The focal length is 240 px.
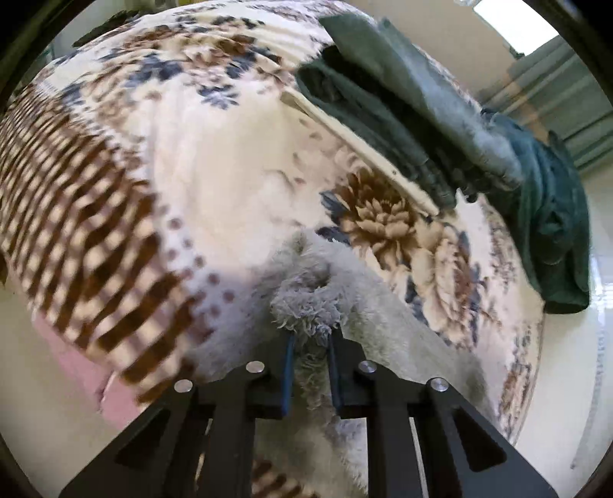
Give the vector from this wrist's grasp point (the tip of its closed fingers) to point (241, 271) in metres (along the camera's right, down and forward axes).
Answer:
(-0.061, -0.026, 0.081)

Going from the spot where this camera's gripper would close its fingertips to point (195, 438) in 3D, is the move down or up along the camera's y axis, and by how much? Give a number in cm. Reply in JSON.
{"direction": "down", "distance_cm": 2.0}

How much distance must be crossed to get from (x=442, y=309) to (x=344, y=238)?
0.198 meters

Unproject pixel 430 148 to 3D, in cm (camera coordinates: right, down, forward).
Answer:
(16.3, -15.3, 26.2)

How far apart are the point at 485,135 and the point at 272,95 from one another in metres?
0.298

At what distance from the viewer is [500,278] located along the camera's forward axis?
0.438 m

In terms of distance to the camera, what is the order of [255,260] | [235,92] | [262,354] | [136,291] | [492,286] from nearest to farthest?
[262,354] < [136,291] < [255,260] < [235,92] < [492,286]

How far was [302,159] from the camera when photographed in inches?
10.59

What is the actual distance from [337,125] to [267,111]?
99mm

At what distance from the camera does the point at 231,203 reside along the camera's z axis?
0.727 ft

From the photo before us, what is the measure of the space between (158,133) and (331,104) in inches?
9.00

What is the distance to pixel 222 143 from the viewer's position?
0.231 meters

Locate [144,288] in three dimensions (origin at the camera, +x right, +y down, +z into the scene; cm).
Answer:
(-14.3, 2.3, 16.9)

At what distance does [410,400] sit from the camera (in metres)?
0.061

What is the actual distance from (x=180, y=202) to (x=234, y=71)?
24.3cm

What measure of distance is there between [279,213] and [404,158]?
7.79 inches

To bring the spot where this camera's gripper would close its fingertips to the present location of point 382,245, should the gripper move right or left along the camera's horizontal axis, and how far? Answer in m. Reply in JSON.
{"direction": "right", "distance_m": 0.093}

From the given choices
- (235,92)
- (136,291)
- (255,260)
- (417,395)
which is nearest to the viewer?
(417,395)

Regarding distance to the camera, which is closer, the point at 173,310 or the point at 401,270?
the point at 173,310

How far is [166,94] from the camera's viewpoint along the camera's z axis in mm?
212

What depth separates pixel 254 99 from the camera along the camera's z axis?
26.4cm

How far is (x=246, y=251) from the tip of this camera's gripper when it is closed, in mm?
114

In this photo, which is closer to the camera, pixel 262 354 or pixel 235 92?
pixel 262 354

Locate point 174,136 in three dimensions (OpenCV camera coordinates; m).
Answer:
(-0.152, -0.142, 0.208)

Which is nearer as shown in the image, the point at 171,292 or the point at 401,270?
the point at 171,292

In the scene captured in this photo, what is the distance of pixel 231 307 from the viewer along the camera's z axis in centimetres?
19.8

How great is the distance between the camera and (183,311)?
18.0cm
